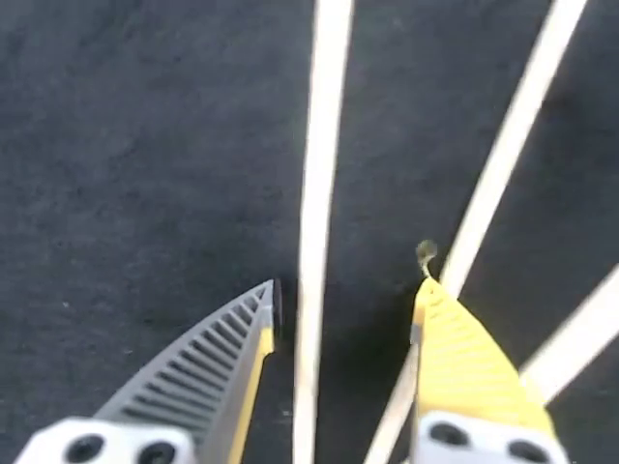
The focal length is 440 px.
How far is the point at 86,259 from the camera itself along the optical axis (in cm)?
12.2

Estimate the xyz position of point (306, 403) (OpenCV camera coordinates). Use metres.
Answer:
(0.002, 0.057, 0.142)

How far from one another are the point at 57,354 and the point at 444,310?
0.367ft

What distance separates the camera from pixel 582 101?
0.112 meters

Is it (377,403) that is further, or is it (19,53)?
(377,403)

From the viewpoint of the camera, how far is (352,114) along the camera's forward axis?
4.37 inches

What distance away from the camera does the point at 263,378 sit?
13.8 centimetres

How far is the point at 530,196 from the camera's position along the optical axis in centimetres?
12.1

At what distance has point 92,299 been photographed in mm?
126

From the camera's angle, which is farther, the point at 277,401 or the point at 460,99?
the point at 277,401

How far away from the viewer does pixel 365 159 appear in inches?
4.53

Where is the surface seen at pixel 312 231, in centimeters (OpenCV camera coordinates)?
(0.4, 0.1, 12.2)

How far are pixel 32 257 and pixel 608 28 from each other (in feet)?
0.522

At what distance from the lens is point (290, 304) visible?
0.427 ft

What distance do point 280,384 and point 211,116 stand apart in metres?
0.084

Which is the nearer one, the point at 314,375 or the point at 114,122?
the point at 114,122

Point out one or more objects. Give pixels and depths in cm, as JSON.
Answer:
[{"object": "single pale wooden chopstick", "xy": [319, 194], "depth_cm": 11.8}]
